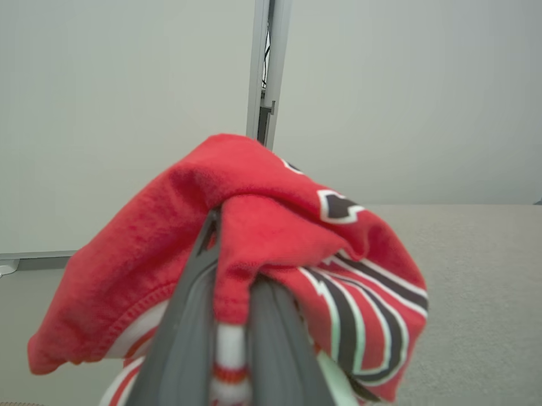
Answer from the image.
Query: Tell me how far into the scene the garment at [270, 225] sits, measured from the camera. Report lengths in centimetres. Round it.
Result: 8 centimetres.
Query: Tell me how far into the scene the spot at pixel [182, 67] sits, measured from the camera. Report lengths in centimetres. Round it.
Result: 60 centimetres.
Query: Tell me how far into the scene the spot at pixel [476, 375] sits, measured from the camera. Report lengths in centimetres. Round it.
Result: 25 centimetres.
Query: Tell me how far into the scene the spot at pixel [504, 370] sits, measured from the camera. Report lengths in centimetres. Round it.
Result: 26 centimetres.
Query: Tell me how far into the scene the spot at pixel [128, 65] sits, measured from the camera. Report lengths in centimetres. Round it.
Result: 57 centimetres.
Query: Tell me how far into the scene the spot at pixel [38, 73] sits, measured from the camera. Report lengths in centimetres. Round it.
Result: 52 centimetres.
